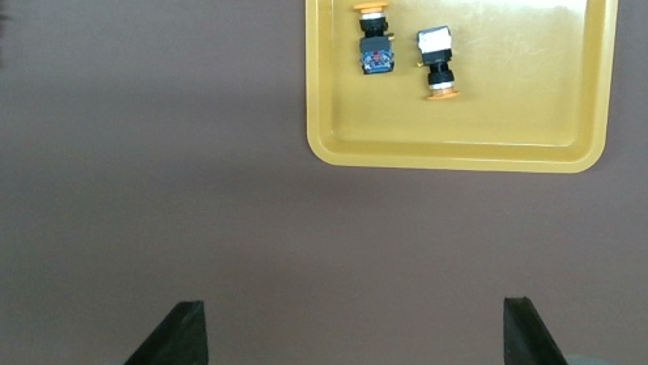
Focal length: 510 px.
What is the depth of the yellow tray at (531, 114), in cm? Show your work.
Real size ≈ 33.4 cm
Edges: (306, 46), (613, 50)
Size in the image = √((613 − 306)² + (50 − 46)²) = 307 px
Depth = focal length × real size / size in the image = 510 × 33.4 / 307 = 55.5 cm
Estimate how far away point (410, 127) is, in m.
0.60
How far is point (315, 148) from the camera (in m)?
0.58
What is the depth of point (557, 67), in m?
0.57
